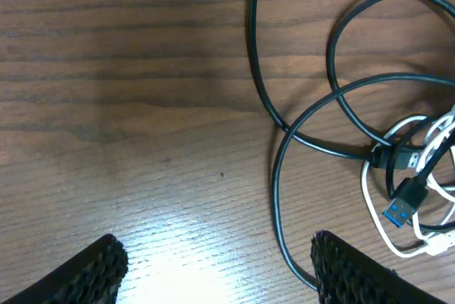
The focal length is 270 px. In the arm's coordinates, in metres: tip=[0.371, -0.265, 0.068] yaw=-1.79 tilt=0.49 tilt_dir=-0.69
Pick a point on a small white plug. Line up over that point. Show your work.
Small white plug: at (446, 241)
Going straight down, the gripper lands at: (186, 205)
Gap right in the picture ≈ 0.204 m
Gap up in the picture ≈ -0.037 m
Picture right, in the arm's axes = (cos(yaw), sin(yaw)) = (cos(-1.79), sin(-1.79)) = (-0.217, -0.976)
Picture up, in the arm's axes = (-sin(yaw), cos(yaw)) = (0.976, -0.217)
Move = gap right · picture right + gap up · picture up = 0.204 · (-0.217, -0.976) + (-0.037) · (0.976, -0.217) = (-0.080, -0.191) m
Target = tip + move = (0.371, -0.265) + (-0.080, -0.191) = (0.291, -0.456) m
Distance to move = √((-0.080)² + (-0.191)²) = 0.207 m
Lined up before moving (within 0.02 m)? 0.207 ≥ 0.02, so no
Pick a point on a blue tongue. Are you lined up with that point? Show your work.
Blue tongue: at (393, 219)
Going straight down, the gripper lands at: (186, 205)
Gap right in the picture ≈ 0.131 m
Gap up in the picture ≈ -0.010 m
Picture right, in the arm's axes = (cos(yaw), sin(yaw)) = (cos(-1.79), sin(-1.79)) = (-0.217, -0.976)
Picture up, in the arm's axes = (-sin(yaw), cos(yaw)) = (0.976, -0.217)
Move = gap right · picture right + gap up · picture up = 0.131 · (-0.217, -0.976) + (-0.010) · (0.976, -0.217) = (-0.038, -0.126) m
Target = tip + move = (0.371, -0.265) + (-0.038, -0.126) = (0.333, -0.391) m
Distance to move = √((-0.038)² + (-0.126)²) = 0.132 m
Lined up (within 0.02 m)? 0.132 ≥ 0.02, so no
